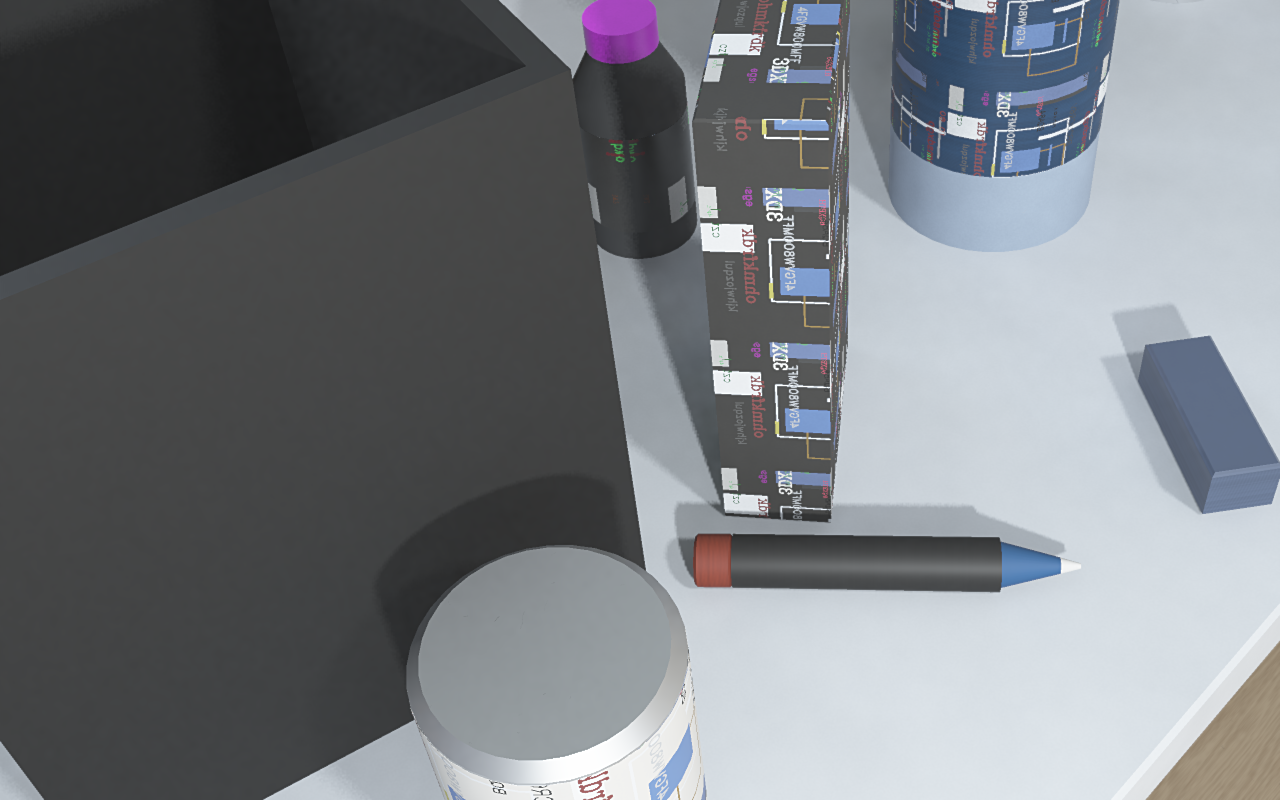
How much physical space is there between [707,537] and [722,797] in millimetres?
92

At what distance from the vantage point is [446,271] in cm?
39.8

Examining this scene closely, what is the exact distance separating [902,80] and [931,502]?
18.0cm

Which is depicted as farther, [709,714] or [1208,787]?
[1208,787]

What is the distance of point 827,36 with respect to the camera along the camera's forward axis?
1.486 feet

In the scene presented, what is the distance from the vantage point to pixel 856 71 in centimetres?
74.6

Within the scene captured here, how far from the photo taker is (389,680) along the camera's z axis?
48.9 centimetres

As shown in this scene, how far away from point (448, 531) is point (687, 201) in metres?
0.245

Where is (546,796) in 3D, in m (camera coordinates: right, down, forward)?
(-0.023, 0.098, 0.372)

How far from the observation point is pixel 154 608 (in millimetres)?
417

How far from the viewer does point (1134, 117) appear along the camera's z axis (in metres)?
0.700

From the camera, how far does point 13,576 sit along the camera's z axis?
38.5cm

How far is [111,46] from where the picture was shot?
0.622 metres

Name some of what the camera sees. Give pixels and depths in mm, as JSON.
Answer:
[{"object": "box", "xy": [776, 248], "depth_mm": 460}, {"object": "marker", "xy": [868, 562], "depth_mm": 516}]

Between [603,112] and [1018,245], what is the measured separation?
185 millimetres

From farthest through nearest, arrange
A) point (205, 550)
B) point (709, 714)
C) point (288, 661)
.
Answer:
point (709, 714), point (288, 661), point (205, 550)

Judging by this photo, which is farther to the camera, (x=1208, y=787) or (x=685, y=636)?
(x=1208, y=787)

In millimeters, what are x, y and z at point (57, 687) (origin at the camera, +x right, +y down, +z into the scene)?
(-161, 79, 416)
